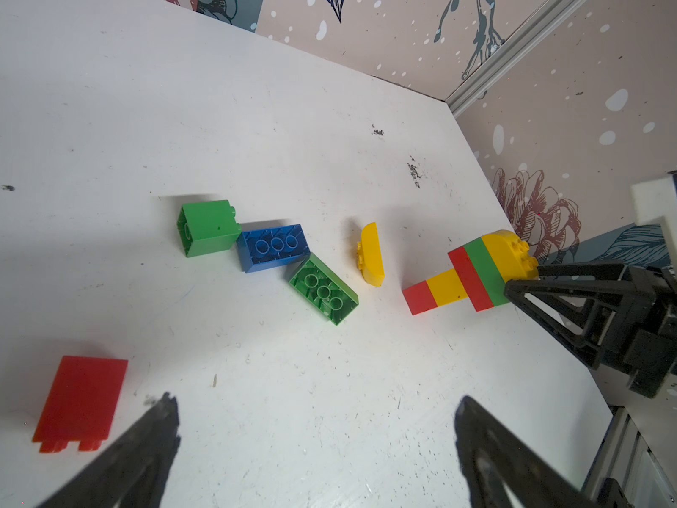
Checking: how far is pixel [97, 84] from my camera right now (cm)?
Somewhere near 24.1 centimetres.
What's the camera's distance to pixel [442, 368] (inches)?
The depth is 14.3 inches.
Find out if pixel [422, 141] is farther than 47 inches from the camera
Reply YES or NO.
NO
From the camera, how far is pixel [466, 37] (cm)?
The depth is 62.6 centimetres.
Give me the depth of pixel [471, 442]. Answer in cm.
Looks like 9.0 centimetres.
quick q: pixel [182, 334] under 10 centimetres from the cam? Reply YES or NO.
NO
